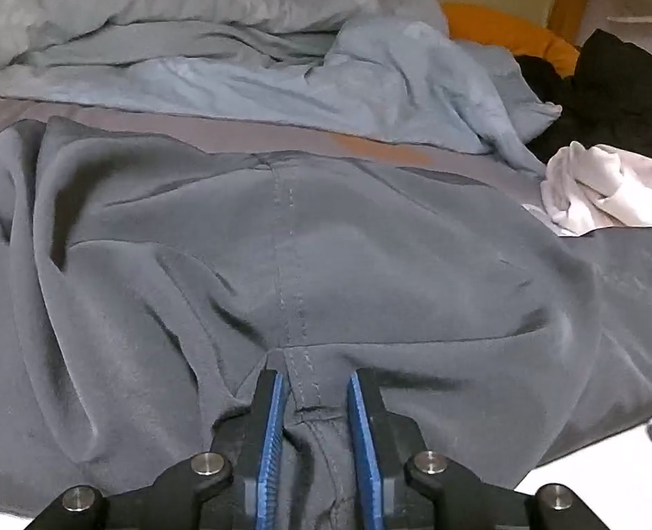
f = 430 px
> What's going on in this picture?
A black gripper is held over a spread-out grey garment, with more crumpled cloth in several colours lying behind it.
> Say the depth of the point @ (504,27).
87.6cm
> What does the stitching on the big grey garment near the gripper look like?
Two rows of light, dashed-looking stitches run down the middle of it.
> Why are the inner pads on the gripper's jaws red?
They're blue, not red.
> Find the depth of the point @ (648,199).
34.7cm
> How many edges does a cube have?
Twelve edges
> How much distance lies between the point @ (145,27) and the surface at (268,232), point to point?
52.1cm
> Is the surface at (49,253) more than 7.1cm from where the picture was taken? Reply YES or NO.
YES
